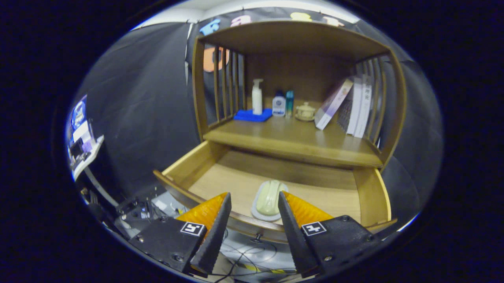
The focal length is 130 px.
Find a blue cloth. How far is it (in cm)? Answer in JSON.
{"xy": [244, 115], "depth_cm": 51.9}
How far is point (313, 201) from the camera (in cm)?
26.5
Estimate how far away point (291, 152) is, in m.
0.288
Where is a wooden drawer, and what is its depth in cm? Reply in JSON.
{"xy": [217, 169], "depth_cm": 40.0}
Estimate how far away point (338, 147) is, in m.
0.288
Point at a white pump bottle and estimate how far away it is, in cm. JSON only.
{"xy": [256, 90], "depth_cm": 51.2}
